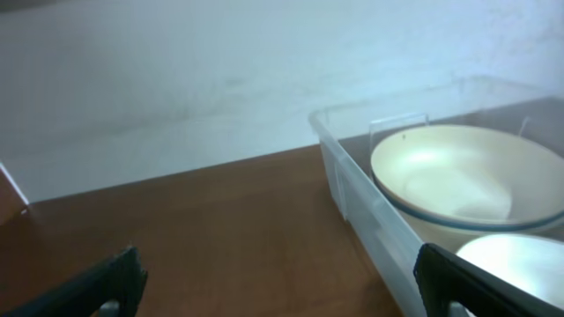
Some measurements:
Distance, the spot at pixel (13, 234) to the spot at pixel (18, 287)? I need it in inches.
about 7.6 in
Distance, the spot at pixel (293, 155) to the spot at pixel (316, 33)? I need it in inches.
about 9.7 in
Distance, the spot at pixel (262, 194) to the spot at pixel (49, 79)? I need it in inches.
about 18.5 in
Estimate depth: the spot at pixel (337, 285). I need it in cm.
about 31.0 cm
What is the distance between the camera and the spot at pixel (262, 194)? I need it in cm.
about 50.1 cm
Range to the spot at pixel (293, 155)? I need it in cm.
about 61.5 cm
